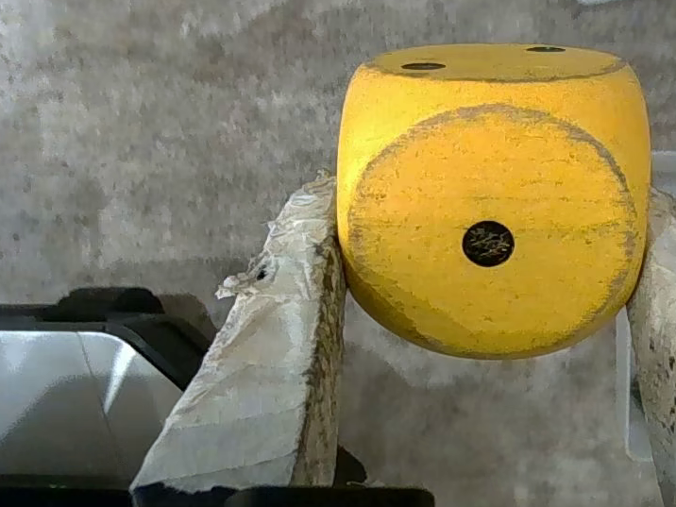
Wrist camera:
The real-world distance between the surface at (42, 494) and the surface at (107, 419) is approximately 6.4 cm.
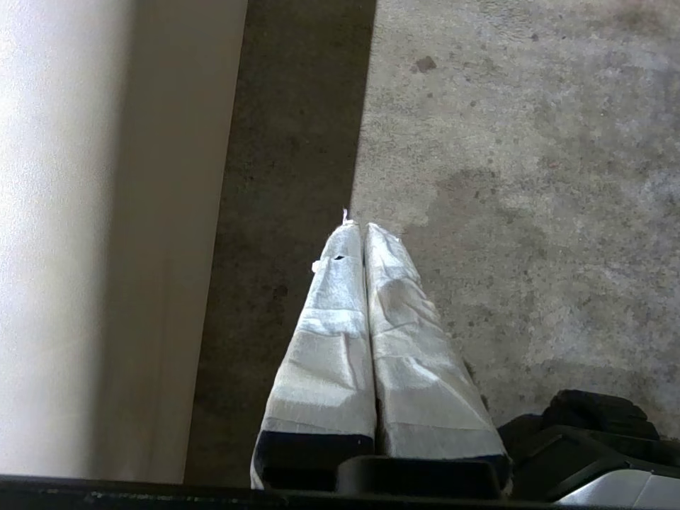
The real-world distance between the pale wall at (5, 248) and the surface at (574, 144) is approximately 61.5 cm.
